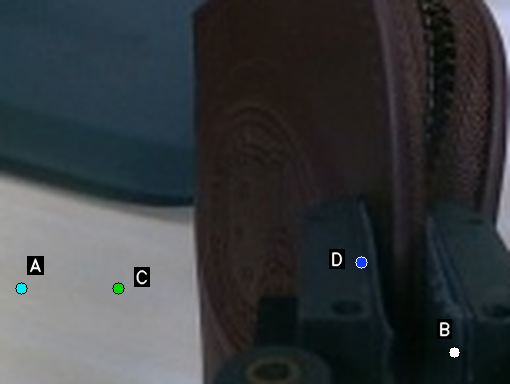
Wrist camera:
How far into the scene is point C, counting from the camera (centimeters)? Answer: 25.7 centimetres.
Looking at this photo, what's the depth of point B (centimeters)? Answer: 7.8 centimetres.
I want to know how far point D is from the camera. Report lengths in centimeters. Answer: 8.9 centimetres.
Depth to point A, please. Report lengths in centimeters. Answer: 26.2 centimetres.
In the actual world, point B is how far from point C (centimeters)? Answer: 19.2 centimetres.
